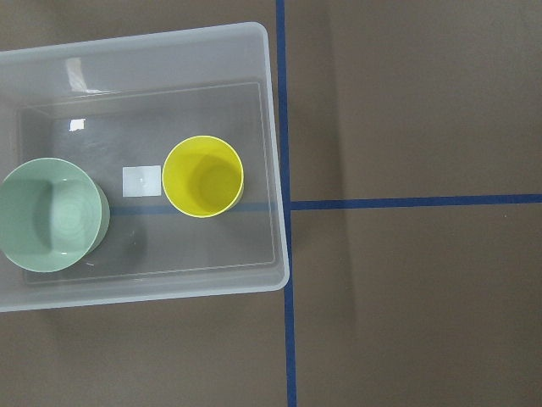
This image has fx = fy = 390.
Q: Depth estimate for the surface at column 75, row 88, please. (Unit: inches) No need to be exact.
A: about 18 inches
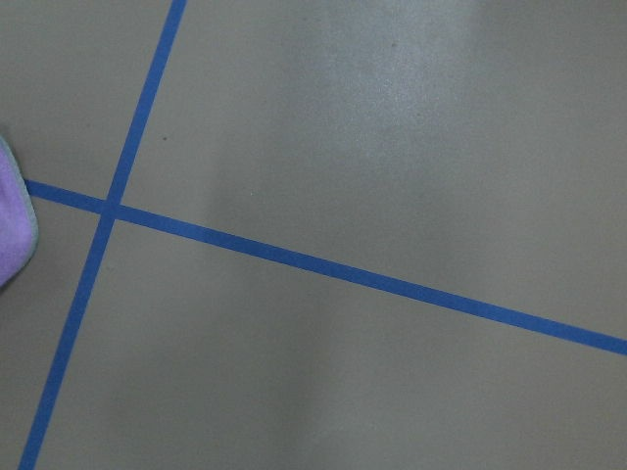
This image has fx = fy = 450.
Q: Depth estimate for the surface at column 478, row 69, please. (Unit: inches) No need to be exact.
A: about 13 inches
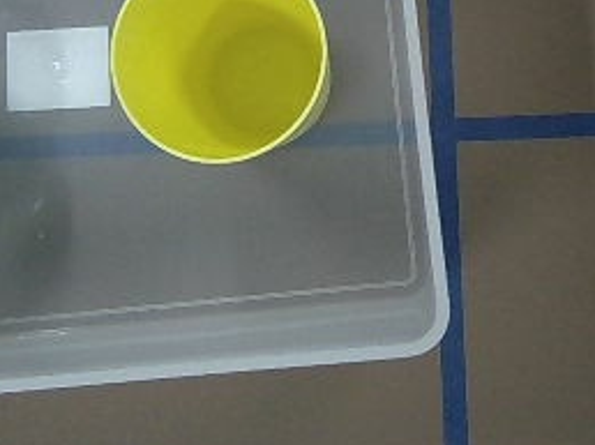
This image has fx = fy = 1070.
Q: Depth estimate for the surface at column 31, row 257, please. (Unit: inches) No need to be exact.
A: about 19 inches
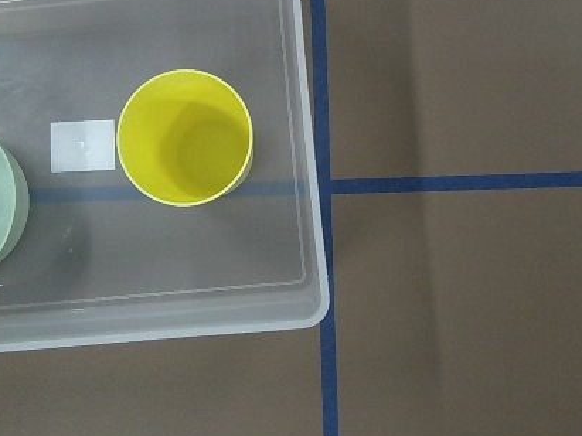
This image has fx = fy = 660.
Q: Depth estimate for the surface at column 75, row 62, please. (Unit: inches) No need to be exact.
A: about 18 inches
